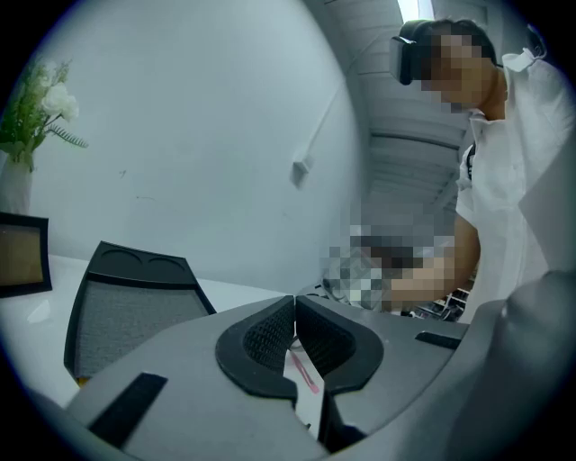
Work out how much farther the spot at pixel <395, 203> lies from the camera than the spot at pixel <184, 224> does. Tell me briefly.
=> The spot at pixel <395, 203> sits 220cm further back.
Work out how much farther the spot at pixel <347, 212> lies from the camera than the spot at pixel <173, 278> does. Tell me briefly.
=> The spot at pixel <347, 212> sits 119cm further back.
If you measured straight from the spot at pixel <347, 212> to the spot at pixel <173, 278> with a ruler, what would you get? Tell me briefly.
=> Around 148cm.
